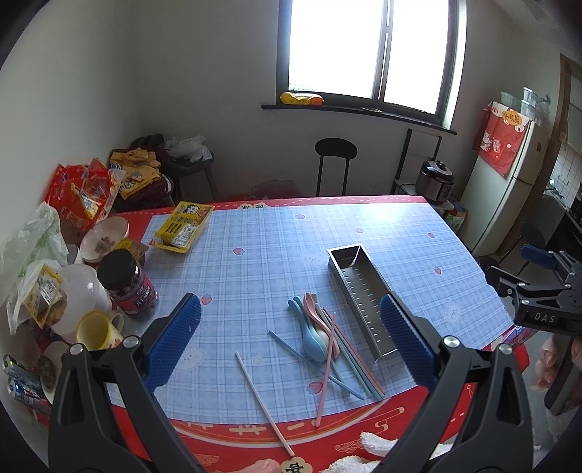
<question>Can you estimate how far the surface at (168,119) is from the surface at (399,80)?
[A] 476.1 cm
[B] 276.3 cm
[C] 93.1 cm
[D] 160.4 cm</question>
<answer>D</answer>
<question>Can you estimate how far the surface at (354,368) is from the surface at (367,158)?
[A] 63.3 cm
[B] 95.4 cm
[C] 143.9 cm
[D] 42.0 cm</question>
<answer>C</answer>
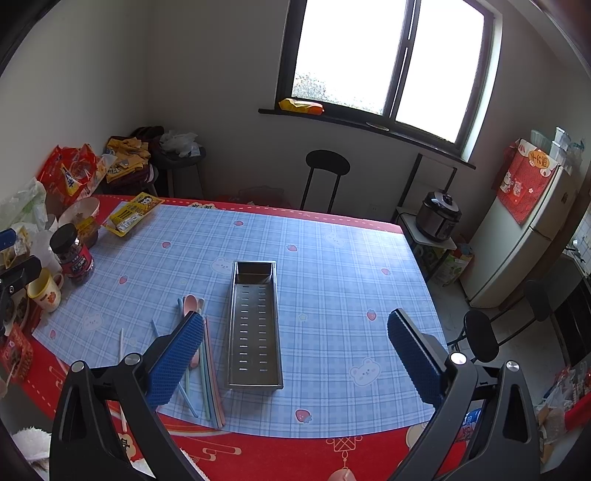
<question>Can you estimate how far the surface at (444,331) is from the surface at (316,427)?
[A] 209.9 cm
[B] 302.9 cm
[C] 100.7 cm
[D] 145.4 cm</question>
<answer>D</answer>
<question>Can you estimate how far the surface at (284,182) is from the surface at (288,421)?
[A] 256.2 cm
[B] 132.8 cm
[C] 68.8 cm
[D] 494.2 cm</question>
<answer>B</answer>
